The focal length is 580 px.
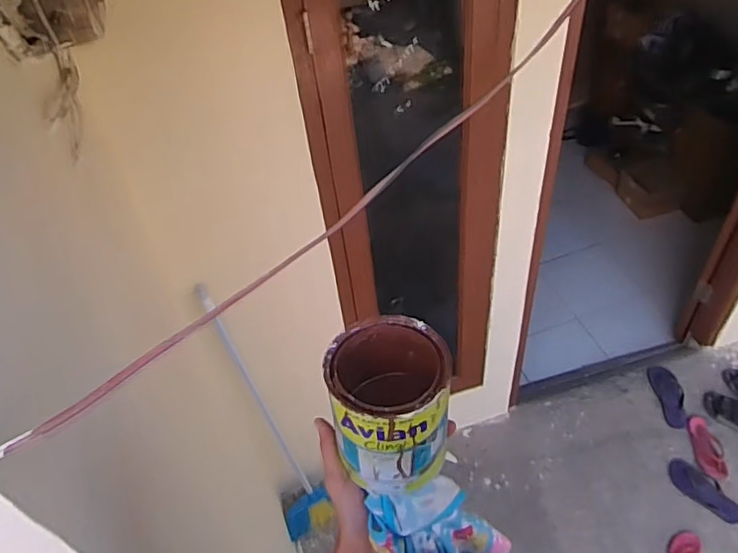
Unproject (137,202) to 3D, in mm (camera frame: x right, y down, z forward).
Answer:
(-481, -153, 1207)

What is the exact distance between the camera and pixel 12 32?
26.18 inches

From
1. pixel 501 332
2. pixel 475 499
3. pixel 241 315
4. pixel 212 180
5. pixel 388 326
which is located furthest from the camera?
pixel 475 499

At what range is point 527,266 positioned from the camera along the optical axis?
5.789 ft

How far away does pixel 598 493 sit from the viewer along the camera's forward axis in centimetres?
221.1

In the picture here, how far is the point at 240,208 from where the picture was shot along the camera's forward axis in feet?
4.392

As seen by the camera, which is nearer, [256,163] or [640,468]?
[256,163]

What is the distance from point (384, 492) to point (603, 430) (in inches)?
82.91

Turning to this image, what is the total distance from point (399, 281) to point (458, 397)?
1.800 ft

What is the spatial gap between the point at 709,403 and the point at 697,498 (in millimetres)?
401

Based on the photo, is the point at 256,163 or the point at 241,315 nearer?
the point at 256,163

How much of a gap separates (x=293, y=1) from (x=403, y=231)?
1430 mm

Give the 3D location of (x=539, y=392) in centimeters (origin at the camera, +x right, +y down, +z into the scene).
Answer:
(71.3, 48.3, 242.2)

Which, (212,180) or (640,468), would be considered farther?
(640,468)

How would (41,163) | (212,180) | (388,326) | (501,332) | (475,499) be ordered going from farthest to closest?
(475,499), (501,332), (212,180), (41,163), (388,326)

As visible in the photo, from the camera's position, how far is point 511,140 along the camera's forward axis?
1428 mm

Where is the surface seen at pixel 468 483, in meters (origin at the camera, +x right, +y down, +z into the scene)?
(0.382, 0.798, 2.235)

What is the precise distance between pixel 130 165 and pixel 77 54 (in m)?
0.233

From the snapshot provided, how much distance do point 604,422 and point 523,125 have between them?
1.479 metres

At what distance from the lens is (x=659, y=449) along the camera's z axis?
225.3 centimetres

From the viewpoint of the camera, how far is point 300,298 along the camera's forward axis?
1.566 m

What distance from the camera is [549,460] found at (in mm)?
2288

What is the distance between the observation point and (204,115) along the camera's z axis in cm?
116.1
